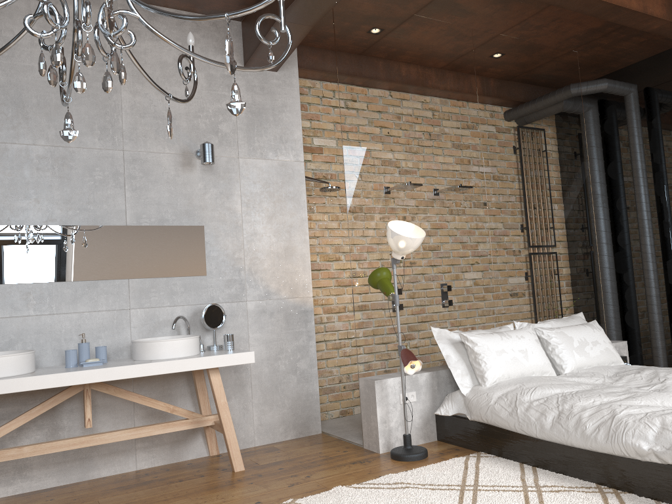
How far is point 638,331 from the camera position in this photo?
6.27 metres

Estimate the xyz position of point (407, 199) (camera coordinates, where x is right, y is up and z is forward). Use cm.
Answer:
(56, 42, 458)

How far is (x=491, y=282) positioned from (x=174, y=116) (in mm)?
2887

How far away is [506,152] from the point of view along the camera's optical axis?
518 cm

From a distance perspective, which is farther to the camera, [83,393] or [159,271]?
[159,271]

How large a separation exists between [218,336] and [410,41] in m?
2.81

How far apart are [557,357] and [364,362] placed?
149cm

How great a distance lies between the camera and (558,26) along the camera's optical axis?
5219 mm

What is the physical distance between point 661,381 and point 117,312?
3679 millimetres

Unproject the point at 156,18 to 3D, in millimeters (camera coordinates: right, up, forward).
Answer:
(-1347, 1756, 4369)

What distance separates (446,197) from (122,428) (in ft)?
9.83

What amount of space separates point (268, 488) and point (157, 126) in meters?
2.64

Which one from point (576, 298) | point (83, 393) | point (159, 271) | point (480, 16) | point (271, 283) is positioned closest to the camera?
point (83, 393)

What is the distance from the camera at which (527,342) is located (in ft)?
14.0

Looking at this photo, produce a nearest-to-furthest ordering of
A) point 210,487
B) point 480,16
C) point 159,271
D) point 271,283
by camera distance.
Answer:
point 210,487 → point 159,271 → point 271,283 → point 480,16

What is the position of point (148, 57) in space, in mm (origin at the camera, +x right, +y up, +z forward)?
(-1388, 1442, 4312)

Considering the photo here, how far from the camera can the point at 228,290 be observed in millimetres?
4435

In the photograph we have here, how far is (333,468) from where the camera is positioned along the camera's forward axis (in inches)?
146

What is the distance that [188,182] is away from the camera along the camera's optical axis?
4367mm

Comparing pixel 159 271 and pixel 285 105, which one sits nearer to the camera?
pixel 159 271

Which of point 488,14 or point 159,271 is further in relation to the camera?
point 488,14

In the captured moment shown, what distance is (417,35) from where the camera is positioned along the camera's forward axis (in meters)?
4.79

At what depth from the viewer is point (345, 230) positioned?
18.1ft
